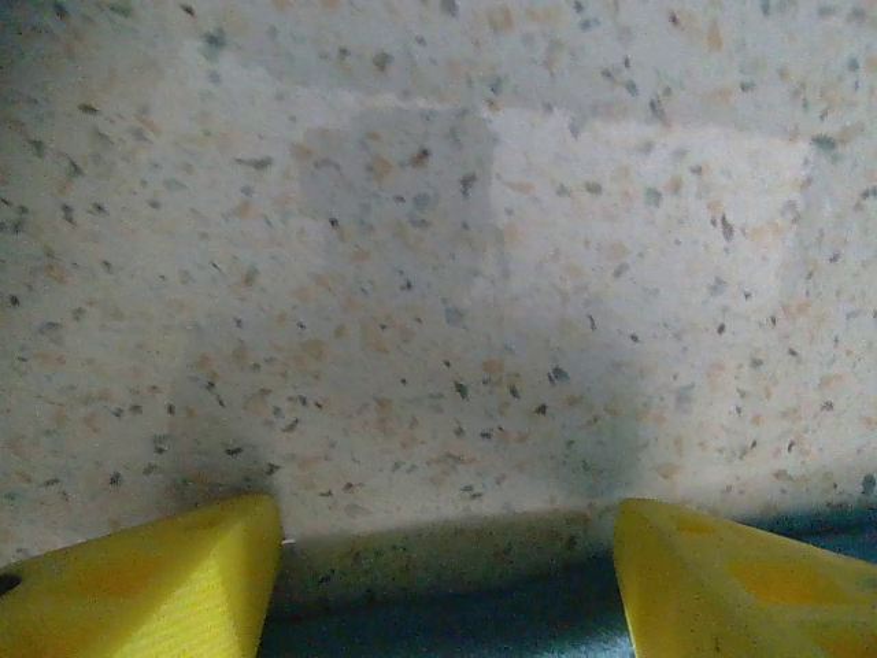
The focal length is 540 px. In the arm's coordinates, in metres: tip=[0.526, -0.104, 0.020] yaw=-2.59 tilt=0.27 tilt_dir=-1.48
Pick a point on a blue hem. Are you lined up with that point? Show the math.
Blue hem: at (452, 631)
Going straight down, the gripper lands at: (443, 512)
Offset right in the picture ≈ 0.001 m
Offset up in the picture ≈ -0.019 m
Picture right, in the arm's axes = (cos(yaw), sin(yaw)) = (cos(-2.59), sin(-2.59)) = (-0.852, -0.524)
Picture up, in the arm's axes = (-sin(yaw), cos(yaw)) = (0.524, -0.852)
Move = offset right · picture right + offset up · picture up = 0.001 · (-0.852, -0.524) + (-0.019) · (0.524, -0.852) = (-0.011, 0.016) m
Goal = tip + move = (0.526, -0.104) + (-0.011, 0.016) = (0.515, -0.088) m
Distance to move = √((-0.011)² + 0.016²) = 0.019 m
Lined up (within 0.02 m)? 0.019 < 0.02, so yes
